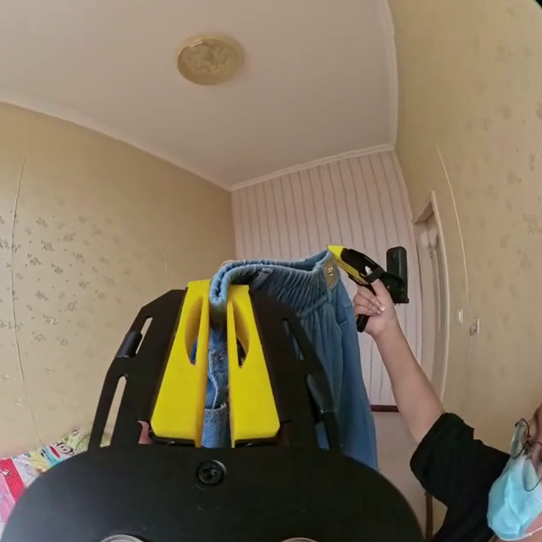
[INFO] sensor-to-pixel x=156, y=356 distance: 2.8 in
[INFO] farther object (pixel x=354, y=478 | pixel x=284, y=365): pixel x=284, y=365
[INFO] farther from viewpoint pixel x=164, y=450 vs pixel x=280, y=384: pixel x=280, y=384
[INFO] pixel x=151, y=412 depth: 2.2 in
